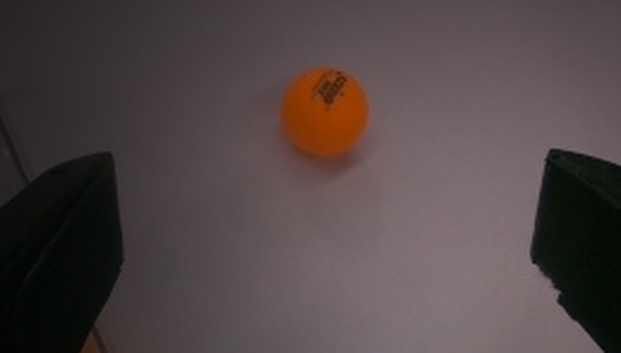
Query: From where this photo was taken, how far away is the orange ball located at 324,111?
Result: Approximately 21.9 cm
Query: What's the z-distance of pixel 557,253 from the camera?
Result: Approximately 8.5 cm
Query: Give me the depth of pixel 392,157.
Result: Approximately 26.0 cm
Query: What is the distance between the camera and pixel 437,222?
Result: Approximately 24.5 cm
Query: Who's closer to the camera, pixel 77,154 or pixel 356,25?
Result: Pixel 77,154
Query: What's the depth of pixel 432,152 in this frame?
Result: Approximately 26.7 cm
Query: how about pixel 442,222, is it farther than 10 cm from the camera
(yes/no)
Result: Yes
